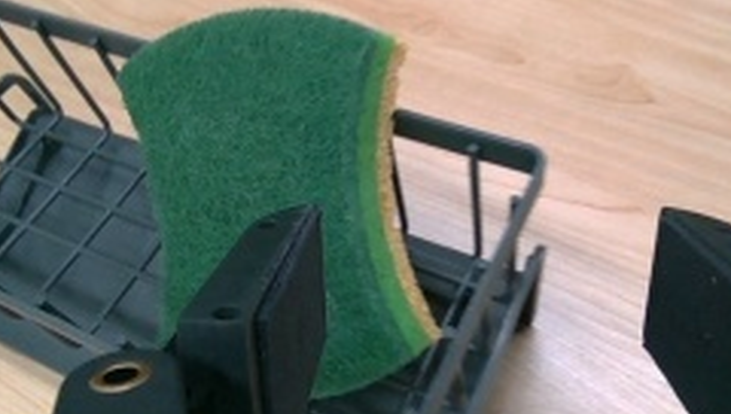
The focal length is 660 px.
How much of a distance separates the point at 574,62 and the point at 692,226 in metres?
0.253

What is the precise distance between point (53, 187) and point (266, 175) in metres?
0.147

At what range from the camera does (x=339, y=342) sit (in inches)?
6.53

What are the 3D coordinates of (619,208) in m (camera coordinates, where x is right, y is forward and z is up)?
(0.108, 0.272, -0.001)

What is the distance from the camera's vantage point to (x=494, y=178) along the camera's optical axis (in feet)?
0.958

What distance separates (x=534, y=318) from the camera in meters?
0.250

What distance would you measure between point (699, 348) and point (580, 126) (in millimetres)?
230

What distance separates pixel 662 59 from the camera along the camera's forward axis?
1.045 ft

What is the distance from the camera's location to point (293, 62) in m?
0.165

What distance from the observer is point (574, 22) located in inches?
13.54

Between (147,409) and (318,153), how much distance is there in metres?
0.105

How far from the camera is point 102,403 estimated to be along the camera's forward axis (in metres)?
0.066

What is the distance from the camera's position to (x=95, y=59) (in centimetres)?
38.4

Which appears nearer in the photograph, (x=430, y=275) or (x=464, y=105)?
(x=430, y=275)

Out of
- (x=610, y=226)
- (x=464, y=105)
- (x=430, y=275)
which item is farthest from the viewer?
(x=464, y=105)

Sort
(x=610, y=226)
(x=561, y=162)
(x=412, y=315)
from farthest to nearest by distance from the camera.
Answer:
(x=561, y=162) → (x=610, y=226) → (x=412, y=315)

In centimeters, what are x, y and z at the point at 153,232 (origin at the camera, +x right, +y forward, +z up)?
(-8.0, 26.3, -1.0)

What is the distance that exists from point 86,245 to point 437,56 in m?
0.189

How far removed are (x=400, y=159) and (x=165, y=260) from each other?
0.146 metres

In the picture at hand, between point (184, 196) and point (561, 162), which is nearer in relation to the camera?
point (184, 196)

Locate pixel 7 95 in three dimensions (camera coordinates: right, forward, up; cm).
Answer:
(-19.0, 37.8, 5.9)

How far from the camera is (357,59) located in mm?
160

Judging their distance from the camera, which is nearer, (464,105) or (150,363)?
(150,363)
